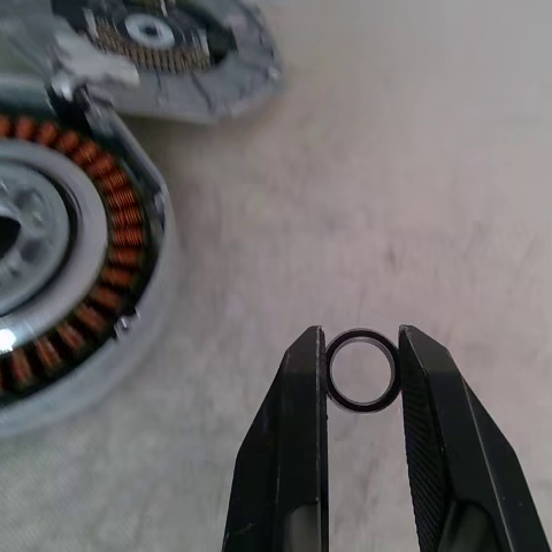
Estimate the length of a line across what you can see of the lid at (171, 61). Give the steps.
Real size ~ 8.6 cm
Edge pixels: (31, 61), (280, 61)
Apparent size = 280 - 31 = 249 px
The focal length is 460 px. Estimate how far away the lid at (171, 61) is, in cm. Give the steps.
Depth = focal length * real size / apparent size = 460 * 8.6 / 249 = 15.9 cm
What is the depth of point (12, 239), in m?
0.12
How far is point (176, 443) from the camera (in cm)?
12.4
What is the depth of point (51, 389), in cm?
10.8
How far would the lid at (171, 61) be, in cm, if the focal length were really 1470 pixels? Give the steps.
Depth = focal length * real size / apparent size = 1470 * 8.6 / 249 = 50.8 cm
